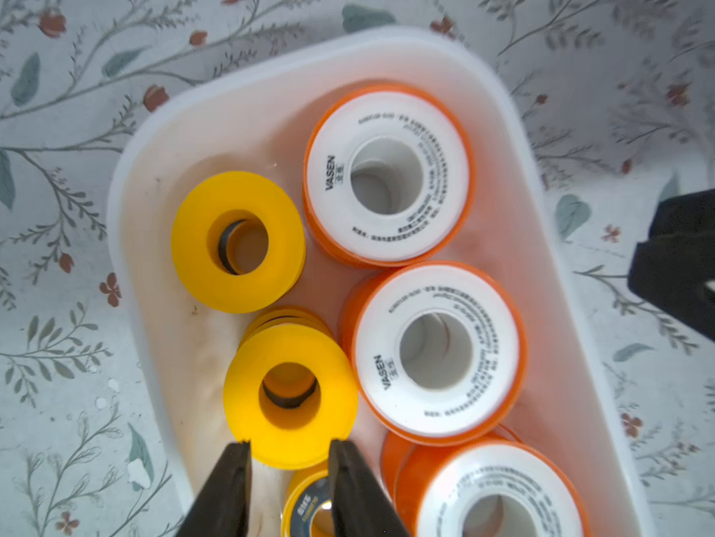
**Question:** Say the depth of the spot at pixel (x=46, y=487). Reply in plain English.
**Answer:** Measured from the camera, the spot at pixel (x=46, y=487) is 15.2cm away.

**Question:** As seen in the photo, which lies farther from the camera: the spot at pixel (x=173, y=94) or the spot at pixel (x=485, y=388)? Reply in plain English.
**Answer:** Between the spot at pixel (x=173, y=94) and the spot at pixel (x=485, y=388), the one lying at greater depth is the spot at pixel (x=173, y=94).

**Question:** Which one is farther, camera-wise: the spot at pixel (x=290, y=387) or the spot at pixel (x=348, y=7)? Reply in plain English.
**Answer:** Depth comparison of the spot at pixel (x=290, y=387) and the spot at pixel (x=348, y=7): the farther is the spot at pixel (x=348, y=7).

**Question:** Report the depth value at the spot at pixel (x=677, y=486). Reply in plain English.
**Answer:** Seen from the camera, the spot at pixel (x=677, y=486) lies at a depth of 20.8cm.

